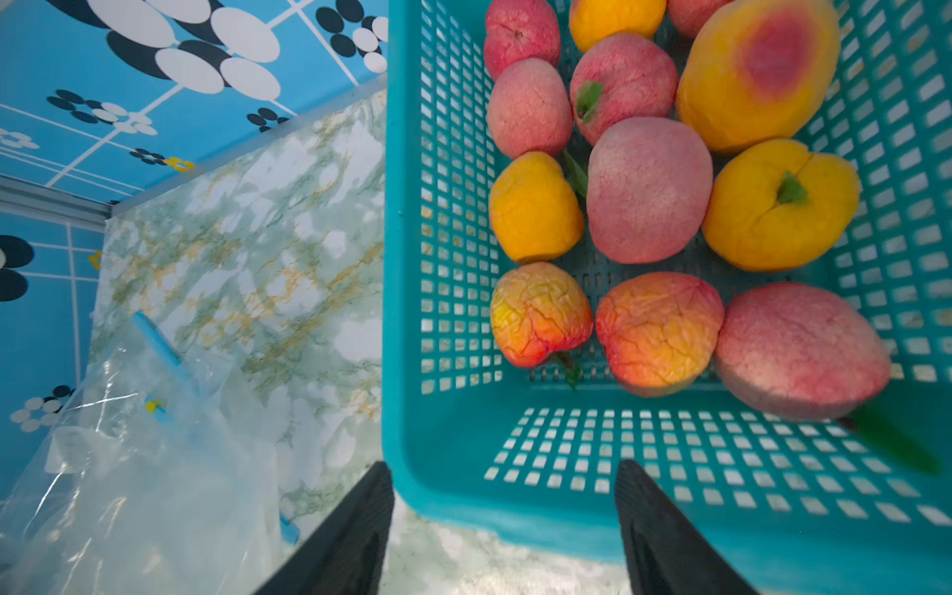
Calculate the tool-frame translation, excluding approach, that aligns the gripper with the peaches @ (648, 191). Needs 7.9 centimeters to the right and 5.4 centimeters up to point at the peaches @ (648, 191).
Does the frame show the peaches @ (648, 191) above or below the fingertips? The peaches @ (648, 191) appears above the fingertips in the frame.
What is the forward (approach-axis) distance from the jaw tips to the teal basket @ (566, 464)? Roughly 4.2 centimeters.
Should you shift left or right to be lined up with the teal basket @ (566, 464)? I'm going with right.
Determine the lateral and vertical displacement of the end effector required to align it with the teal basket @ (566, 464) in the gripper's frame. Aligning the claw with the teal basket @ (566, 464) in the tool frame takes 3.2 centimeters to the right and 4.8 centimeters down.
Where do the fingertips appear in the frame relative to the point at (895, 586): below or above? In the frame, the fingertips are above the point at (895, 586).
